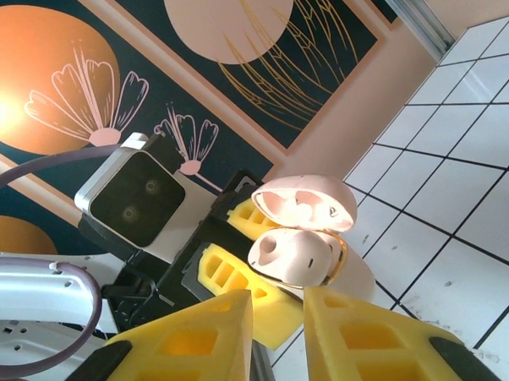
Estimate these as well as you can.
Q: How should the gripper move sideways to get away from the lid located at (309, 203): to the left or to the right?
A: left
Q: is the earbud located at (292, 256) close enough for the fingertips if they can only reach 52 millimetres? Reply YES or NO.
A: YES
